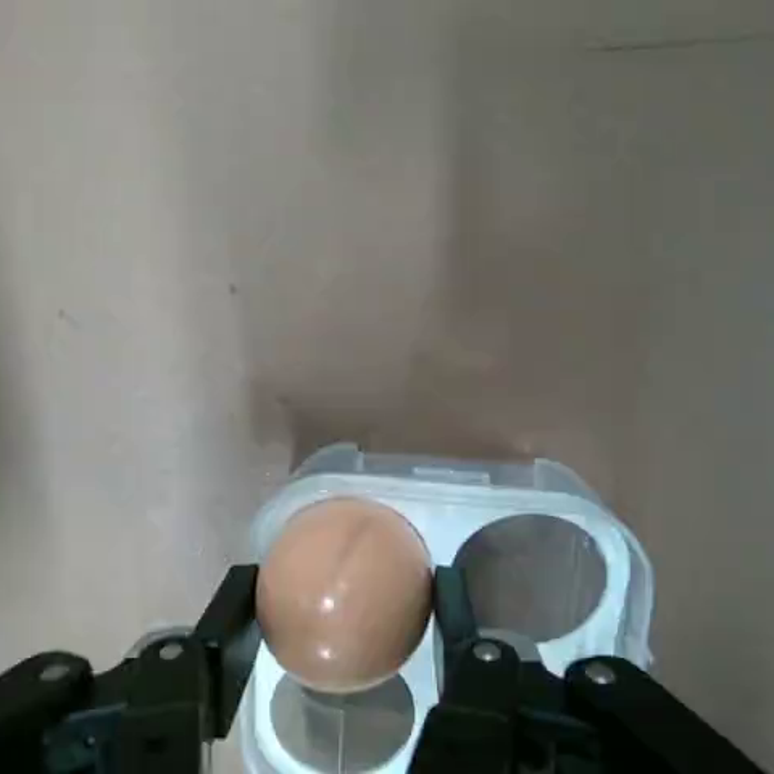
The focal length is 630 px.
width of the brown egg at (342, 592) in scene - 3.8 centimetres
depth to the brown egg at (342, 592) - 12.9 centimetres
